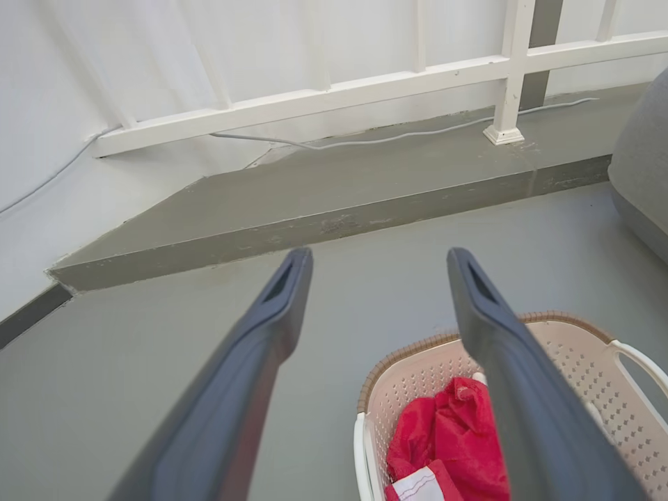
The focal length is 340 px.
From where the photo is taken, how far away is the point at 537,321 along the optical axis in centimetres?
36.5

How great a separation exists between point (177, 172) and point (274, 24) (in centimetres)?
41.6

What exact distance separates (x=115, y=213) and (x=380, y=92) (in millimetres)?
620

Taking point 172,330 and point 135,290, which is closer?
point 172,330

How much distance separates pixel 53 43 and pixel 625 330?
102.7cm

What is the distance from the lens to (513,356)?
0.06 m

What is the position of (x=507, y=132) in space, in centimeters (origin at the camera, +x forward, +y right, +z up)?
(73.3, 40.1, 27.4)

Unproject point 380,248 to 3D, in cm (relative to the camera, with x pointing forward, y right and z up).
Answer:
(68.2, 9.5, 0.5)

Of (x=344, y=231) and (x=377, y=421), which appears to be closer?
(x=377, y=421)

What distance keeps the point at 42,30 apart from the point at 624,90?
1.31 meters

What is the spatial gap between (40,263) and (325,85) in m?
0.66

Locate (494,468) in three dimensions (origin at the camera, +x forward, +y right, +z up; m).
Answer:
(0.321, 0.158, -0.217)

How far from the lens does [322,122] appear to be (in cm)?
91.9

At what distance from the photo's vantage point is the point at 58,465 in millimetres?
510

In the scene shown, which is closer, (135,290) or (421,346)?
(421,346)

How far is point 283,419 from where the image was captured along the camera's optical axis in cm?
49.1

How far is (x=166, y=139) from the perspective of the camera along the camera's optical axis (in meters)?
0.69

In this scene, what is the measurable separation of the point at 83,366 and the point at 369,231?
57.7 centimetres

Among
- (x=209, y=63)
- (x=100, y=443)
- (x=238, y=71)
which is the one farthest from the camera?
(x=238, y=71)

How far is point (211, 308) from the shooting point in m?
0.66

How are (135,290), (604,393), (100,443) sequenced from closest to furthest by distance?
(604,393) < (100,443) < (135,290)

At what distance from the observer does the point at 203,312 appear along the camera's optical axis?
661 mm

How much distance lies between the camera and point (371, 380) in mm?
352
